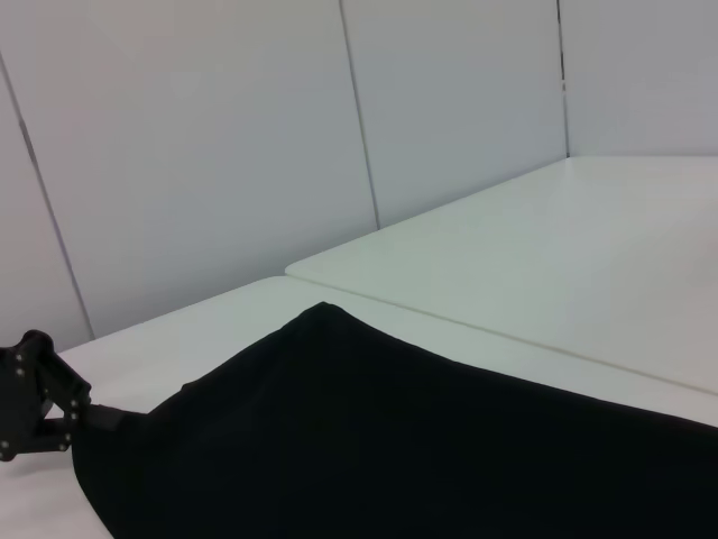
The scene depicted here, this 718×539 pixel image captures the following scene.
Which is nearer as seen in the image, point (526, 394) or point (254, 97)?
point (526, 394)

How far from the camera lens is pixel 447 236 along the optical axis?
83.7cm

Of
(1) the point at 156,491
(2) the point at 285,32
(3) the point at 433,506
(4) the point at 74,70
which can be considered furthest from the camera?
(2) the point at 285,32

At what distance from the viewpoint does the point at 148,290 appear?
0.80 meters

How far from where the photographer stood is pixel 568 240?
73.6 centimetres

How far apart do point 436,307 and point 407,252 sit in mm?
191

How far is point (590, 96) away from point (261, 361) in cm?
75.9

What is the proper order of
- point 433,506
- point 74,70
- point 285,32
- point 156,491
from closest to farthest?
point 433,506 < point 156,491 < point 74,70 < point 285,32

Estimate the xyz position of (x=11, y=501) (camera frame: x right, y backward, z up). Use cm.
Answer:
(-22.9, -44.3, -14.9)

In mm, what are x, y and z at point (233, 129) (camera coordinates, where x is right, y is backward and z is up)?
(-158, -816, 169)

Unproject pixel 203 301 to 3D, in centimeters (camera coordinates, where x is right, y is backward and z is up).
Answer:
(-18.6, -78.2, -3.5)

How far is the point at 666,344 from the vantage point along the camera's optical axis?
0.48 m

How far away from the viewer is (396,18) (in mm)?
904

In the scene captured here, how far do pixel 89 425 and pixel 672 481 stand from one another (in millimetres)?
368

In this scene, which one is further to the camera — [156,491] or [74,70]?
[74,70]

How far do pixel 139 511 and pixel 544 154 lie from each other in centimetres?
88.2

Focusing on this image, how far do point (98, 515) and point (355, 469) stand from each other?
155mm

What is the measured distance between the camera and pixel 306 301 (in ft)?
2.32

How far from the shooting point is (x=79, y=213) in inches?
29.37

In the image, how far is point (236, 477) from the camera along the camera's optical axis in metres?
0.41

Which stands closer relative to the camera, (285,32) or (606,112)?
(285,32)

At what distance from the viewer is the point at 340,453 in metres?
0.42

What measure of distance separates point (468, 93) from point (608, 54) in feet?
0.73
